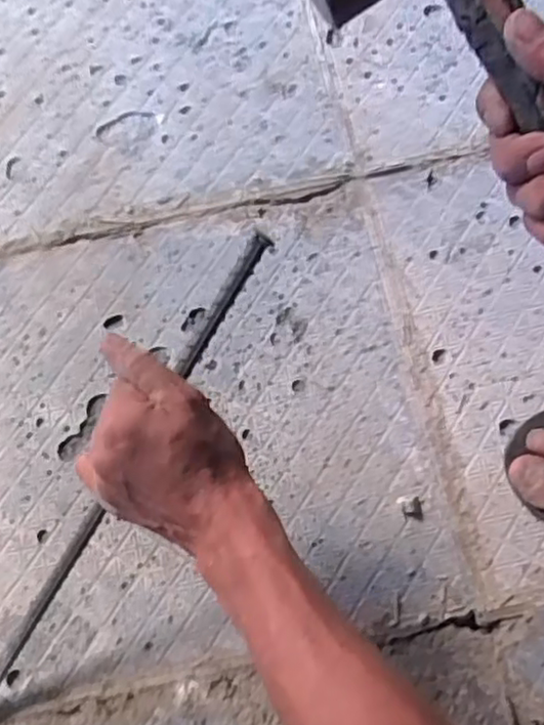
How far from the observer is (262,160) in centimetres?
66.5

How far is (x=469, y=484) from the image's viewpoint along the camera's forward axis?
0.544 m

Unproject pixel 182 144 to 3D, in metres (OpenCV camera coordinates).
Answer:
(-0.082, -0.195, 0.672)

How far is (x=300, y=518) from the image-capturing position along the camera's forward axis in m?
0.536

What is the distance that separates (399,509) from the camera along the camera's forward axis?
53.7 cm

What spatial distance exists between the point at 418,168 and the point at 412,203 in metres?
0.035

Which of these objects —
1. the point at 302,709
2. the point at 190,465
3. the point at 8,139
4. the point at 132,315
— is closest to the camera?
the point at 302,709

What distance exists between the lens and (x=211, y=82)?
2.281 ft

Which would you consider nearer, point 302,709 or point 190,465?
point 302,709

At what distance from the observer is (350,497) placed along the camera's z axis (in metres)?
0.543

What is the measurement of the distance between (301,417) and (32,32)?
1.551 ft

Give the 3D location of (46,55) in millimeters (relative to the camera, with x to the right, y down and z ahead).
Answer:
(-217, -288, 712)

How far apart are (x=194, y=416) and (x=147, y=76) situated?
435mm

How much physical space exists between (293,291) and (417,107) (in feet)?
0.721

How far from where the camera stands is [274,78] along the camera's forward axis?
695 mm

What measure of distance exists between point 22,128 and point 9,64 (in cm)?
7.4

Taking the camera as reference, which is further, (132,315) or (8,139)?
(8,139)

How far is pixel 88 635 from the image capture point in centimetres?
51.1

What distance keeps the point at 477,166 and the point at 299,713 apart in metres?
0.514

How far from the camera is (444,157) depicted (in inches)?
25.84

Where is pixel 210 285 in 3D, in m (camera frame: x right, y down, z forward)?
(-0.054, -0.062, 0.618)

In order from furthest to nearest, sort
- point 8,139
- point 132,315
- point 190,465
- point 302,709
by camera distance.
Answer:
1. point 8,139
2. point 132,315
3. point 190,465
4. point 302,709
